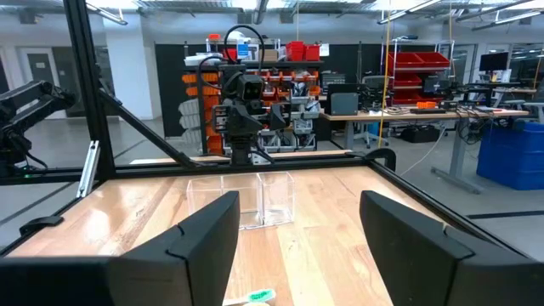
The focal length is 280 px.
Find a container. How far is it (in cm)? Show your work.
Position in the image: (511, 161)
Edge pixels: (510, 129), (510, 186)
Apparent size = 186 − 129 = 57 px
Actual size ≈ 55.8 cm
Depth = focal length × actual size ÷ apparent size = 280 × 55.8 ÷ 57 = 274.1 cm
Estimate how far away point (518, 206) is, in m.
2.309
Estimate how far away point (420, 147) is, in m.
4.088
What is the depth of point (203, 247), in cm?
6.7
